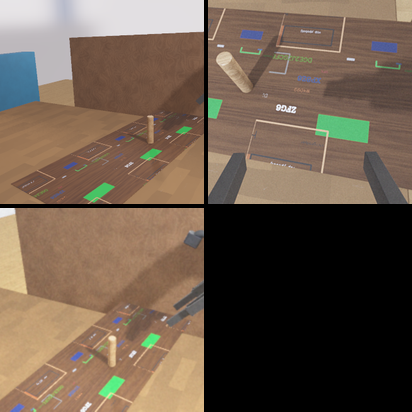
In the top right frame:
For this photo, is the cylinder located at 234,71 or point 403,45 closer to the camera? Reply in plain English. Weighing the cylinder located at 234,71 against point 403,45 for camera distance, the nearer is the cylinder located at 234,71.
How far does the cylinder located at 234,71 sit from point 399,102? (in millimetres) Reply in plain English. The Euclidean distance from point 399,102 to the cylinder located at 234,71 measures 211 mm.
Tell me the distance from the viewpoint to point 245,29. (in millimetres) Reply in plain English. From the viewpoint of this photo, point 245,29 is 348 mm away.
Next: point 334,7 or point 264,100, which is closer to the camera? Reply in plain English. Comparing how far point 334,7 and point 264,100 are from the camera, the nearer is point 264,100.
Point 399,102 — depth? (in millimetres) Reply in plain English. The range from the camera to point 399,102 is 287 mm.
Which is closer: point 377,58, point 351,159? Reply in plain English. Weighing point 377,58 against point 351,159 for camera distance, the nearer is point 351,159.
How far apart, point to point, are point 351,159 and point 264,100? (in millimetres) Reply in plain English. The actual distance between point 351,159 and point 264,100 is close to 139 mm.
